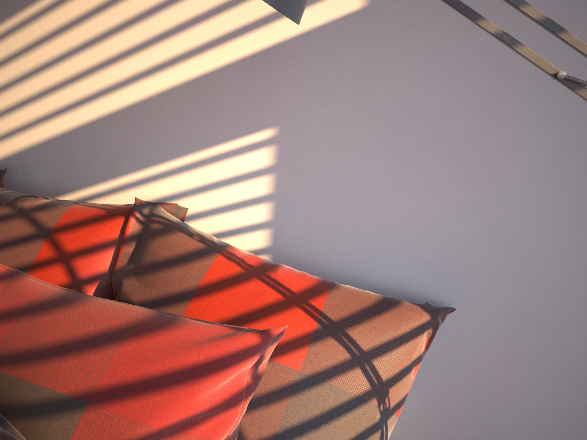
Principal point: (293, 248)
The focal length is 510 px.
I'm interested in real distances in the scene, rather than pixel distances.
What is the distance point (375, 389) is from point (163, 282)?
48 cm

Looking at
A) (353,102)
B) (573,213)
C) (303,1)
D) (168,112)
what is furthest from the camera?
(168,112)

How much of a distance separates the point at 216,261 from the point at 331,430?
1.37ft

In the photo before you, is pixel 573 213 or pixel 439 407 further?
pixel 439 407

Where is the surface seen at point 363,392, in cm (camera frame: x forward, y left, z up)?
(97, -13, -28)

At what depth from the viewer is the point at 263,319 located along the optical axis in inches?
39.3

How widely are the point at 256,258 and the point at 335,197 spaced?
0.80ft

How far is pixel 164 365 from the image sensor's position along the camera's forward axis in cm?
79

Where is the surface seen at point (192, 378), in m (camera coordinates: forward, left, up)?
(0.77, 0.15, -0.20)

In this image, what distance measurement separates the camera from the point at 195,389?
2.50 feet

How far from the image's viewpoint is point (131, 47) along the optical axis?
134 cm

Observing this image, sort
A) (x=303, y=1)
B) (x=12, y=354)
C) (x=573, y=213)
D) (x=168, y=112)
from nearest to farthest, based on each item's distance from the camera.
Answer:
(x=303, y=1), (x=12, y=354), (x=573, y=213), (x=168, y=112)

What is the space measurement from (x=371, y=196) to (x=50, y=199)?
85cm

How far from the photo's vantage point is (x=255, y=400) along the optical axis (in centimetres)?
93

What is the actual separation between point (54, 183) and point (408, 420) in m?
1.25

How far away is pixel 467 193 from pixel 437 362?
41cm

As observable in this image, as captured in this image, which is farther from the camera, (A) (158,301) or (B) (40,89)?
(B) (40,89)

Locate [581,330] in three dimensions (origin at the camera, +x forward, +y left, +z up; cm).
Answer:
(106, -60, -17)

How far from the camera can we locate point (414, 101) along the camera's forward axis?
1.08 metres

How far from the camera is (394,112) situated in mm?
1104

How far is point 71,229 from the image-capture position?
3.99 feet

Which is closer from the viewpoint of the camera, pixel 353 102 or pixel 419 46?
pixel 419 46

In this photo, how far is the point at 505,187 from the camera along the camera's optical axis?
1.05m
